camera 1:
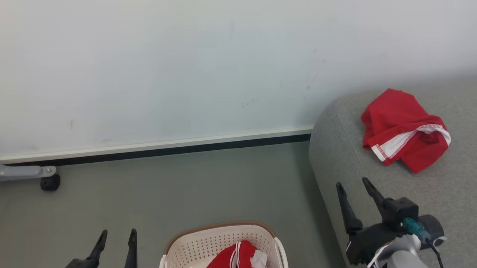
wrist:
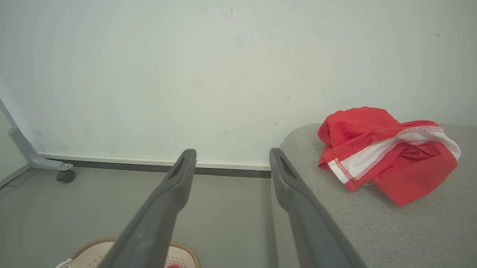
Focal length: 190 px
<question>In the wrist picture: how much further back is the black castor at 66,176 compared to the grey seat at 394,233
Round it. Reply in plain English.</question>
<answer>Just about 0.52 metres.</answer>
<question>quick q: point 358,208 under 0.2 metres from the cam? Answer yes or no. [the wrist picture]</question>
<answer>No</answer>
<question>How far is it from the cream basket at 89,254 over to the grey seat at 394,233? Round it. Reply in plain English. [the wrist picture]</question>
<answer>Straight line: 0.58 metres.</answer>
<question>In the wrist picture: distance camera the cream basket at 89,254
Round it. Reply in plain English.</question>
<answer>Maybe 0.39 metres.</answer>
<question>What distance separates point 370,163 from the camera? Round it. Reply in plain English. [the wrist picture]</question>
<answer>Approximately 0.26 metres.</answer>
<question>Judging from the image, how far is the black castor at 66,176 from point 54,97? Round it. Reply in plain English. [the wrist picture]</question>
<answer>Best guess: 0.31 metres.</answer>
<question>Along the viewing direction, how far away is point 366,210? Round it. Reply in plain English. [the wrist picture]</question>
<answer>0.24 metres.</answer>
